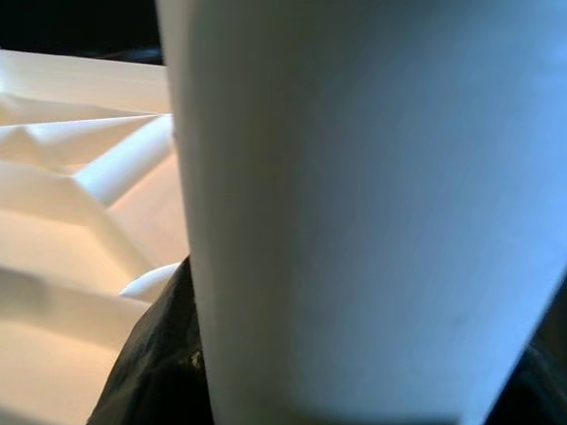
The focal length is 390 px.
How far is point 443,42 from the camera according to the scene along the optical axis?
0.136 ft

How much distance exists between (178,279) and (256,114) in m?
0.04

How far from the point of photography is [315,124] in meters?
0.04

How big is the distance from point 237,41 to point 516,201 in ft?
0.12

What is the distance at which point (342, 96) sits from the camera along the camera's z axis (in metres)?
0.04

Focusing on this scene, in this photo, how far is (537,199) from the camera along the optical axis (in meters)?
0.05

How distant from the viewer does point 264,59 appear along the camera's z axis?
0.04m

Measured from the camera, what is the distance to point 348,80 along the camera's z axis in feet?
0.14

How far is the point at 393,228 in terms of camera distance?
0.05 m

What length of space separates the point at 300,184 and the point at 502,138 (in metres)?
0.02

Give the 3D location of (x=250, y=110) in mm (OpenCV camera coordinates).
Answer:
(-4, -12, 45)

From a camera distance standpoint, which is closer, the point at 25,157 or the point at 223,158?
the point at 223,158

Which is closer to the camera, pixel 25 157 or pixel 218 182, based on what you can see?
pixel 218 182

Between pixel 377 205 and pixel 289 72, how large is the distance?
19mm

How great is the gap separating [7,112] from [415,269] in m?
0.28

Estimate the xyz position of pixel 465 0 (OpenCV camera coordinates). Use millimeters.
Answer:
(19, -22, 40)

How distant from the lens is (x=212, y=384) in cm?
6.2

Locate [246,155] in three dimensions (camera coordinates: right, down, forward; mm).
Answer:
(-4, -7, 48)

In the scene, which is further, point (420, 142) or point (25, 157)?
point (25, 157)

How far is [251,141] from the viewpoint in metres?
0.05
